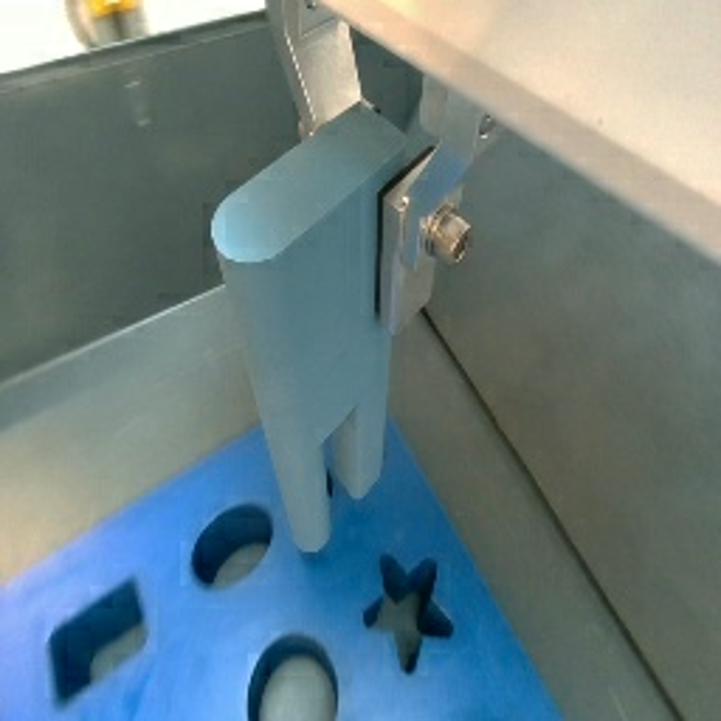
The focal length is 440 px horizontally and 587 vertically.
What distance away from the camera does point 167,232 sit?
34.9cm

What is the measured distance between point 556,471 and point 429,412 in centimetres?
9.4

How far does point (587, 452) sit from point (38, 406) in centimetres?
39.5

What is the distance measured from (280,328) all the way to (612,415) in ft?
0.839

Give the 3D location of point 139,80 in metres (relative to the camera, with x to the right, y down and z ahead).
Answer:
(-0.146, -0.144, 0.299)

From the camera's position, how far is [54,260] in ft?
1.042

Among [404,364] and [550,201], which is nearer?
[550,201]

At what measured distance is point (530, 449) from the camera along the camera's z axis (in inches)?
12.45

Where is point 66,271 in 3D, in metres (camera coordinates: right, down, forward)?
(-0.213, -0.049, 0.324)

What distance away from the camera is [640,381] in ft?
0.905

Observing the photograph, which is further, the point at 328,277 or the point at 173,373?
the point at 173,373

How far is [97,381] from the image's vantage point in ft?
1.111

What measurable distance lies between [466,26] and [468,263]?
298mm

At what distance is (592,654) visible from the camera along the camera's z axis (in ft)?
0.881

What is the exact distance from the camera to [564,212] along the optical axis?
315 millimetres

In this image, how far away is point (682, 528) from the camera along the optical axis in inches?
10.08

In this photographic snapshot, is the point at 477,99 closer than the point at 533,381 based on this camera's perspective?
Yes
